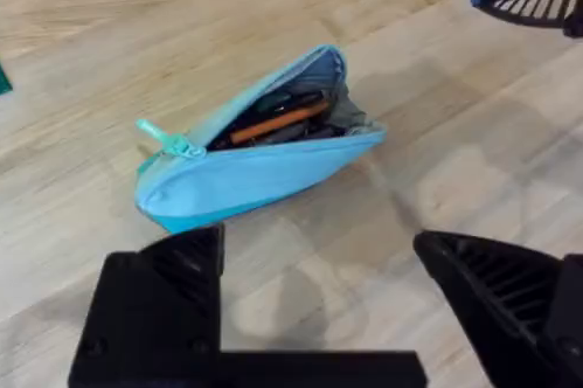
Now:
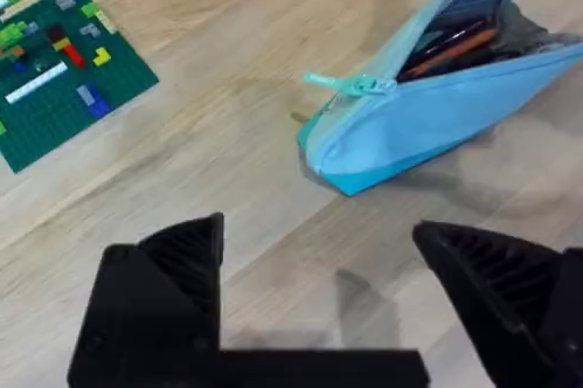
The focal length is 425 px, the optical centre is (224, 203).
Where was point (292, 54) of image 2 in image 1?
[153, 86]
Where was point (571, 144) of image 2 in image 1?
[374, 212]
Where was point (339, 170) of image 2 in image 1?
[161, 212]
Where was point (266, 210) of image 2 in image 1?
[95, 237]
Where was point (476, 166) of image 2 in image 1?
[293, 220]
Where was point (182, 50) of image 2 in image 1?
[44, 61]
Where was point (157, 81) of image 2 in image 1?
[10, 88]
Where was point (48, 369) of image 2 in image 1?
out of view
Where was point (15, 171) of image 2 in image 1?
out of view
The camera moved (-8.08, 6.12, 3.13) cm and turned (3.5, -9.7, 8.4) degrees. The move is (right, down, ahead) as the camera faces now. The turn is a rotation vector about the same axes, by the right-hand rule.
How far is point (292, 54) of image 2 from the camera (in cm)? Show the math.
Match in image 1: (153, 86)
Lens distortion: small
Without the rotation = (153, 86) rotated by (-3.5, 9.7, -8.4) degrees = (212, 121)
Shift in x = 212 - 292 = -80 px
Pixels from centre = 212 - 224 = -12 px
Depth = (focal length * move right - pixels from centre * move ahead) / shift = (425 * (-8.08) - (-12) * 3.13) / (-80) = (-3434 - (-37.56)) / (-80) = -3396.44 / (-80) = 42.5 cm
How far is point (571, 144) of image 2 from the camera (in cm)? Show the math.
Match in image 1: (374, 212)
Lens distortion: small
Without the rotation = (374, 212) rotated by (-3.5, 9.7, -8.4) degrees = (463, 210)
Shift in x = 463 - 571 = -108 px
Pixels from centre = 463 - 224 = 239 px
Depth = (focal length * move right - pixels from centre * move ahead) / shift = (425 * (-8.08) - 239 * 3.13) / (-108) = (-3434 - 748.07) / (-108) = -4182.07 / (-108) = 38.7 cm
